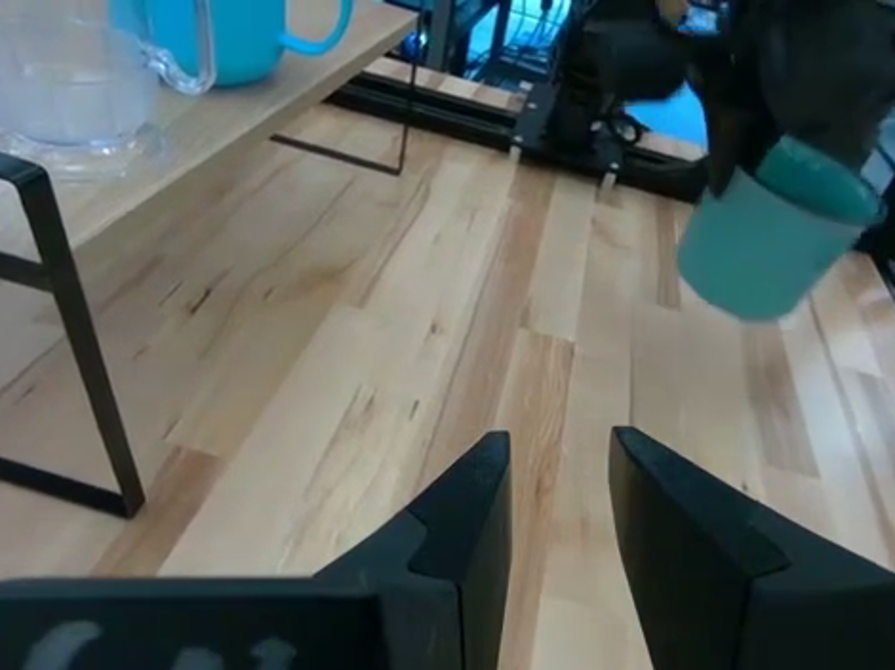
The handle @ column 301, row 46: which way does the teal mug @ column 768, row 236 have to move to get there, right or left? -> left
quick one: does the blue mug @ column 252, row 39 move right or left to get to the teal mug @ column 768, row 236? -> right
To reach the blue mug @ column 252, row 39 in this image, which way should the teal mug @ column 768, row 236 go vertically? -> up
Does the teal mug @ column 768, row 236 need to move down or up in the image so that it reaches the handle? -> up
